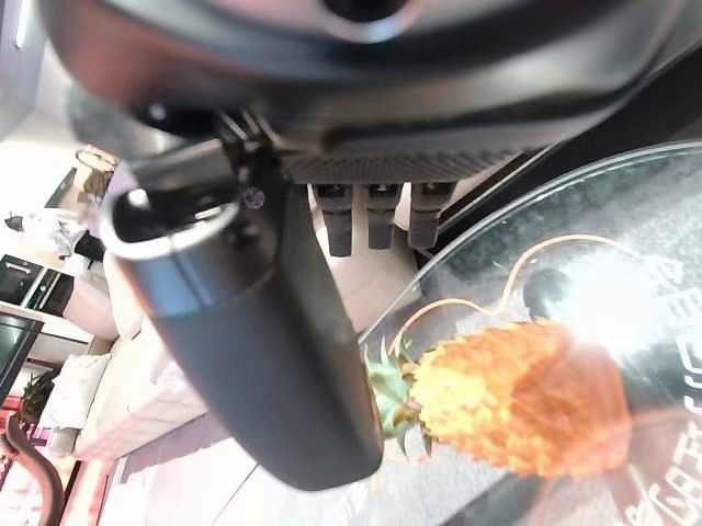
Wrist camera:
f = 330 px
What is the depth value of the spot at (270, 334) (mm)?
About 62 mm
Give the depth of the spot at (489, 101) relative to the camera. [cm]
About 5.1 cm
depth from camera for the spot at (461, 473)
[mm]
About 284 mm
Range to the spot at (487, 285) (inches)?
About 13.2 in
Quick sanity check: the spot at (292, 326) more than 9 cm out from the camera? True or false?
False
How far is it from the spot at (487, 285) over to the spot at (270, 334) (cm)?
About 31.6 cm
